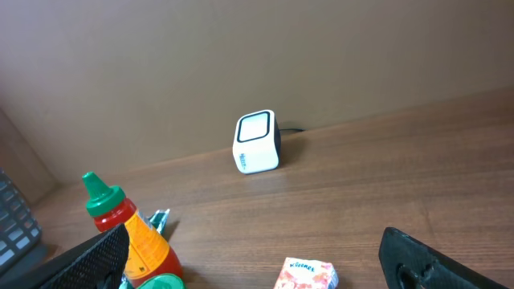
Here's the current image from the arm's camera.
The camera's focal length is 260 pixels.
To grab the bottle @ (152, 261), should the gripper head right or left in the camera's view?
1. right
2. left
2
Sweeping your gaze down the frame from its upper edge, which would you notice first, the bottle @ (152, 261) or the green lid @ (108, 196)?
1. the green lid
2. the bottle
1
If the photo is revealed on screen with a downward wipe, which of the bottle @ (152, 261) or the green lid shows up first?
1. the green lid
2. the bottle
1
